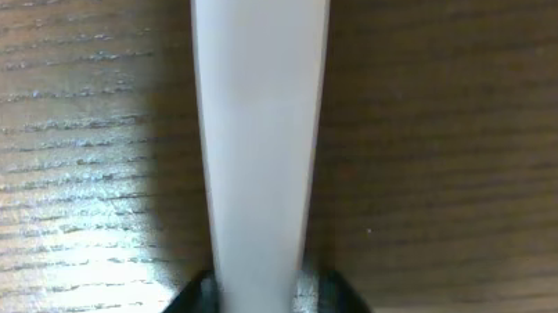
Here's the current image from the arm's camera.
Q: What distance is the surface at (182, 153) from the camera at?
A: approximately 8.8 centimetres
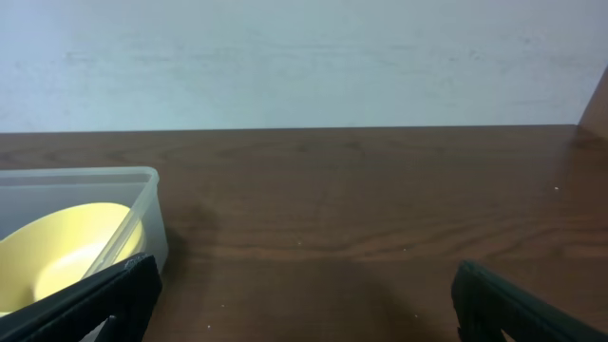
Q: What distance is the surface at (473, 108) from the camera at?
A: approximately 59.0 centimetres
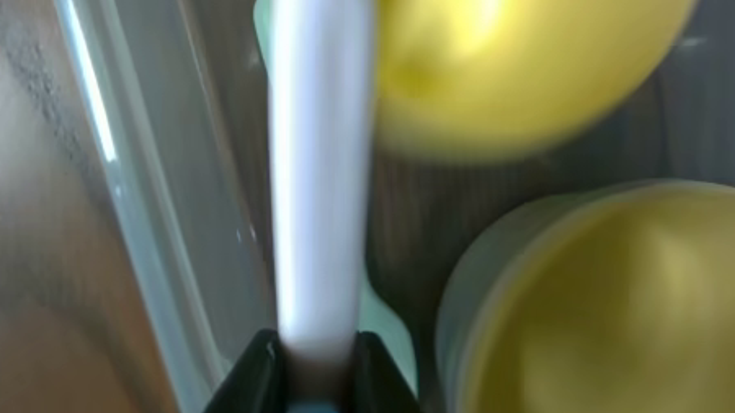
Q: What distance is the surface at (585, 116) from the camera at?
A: approximately 20.1 centimetres
